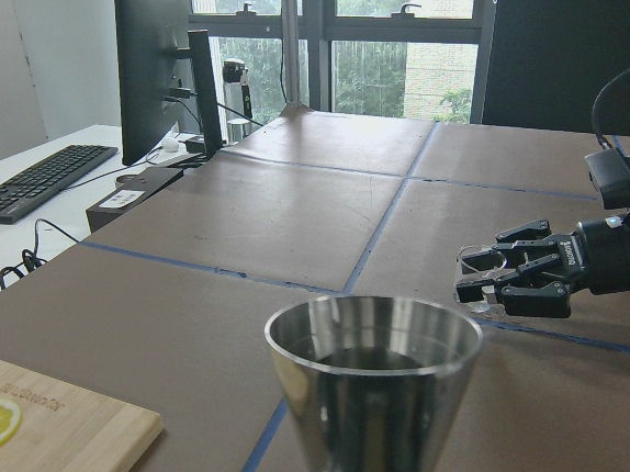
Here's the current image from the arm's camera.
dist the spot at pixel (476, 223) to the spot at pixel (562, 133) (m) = 0.557
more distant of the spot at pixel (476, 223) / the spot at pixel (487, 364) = spot at pixel (476, 223)
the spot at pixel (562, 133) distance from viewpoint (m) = 1.170
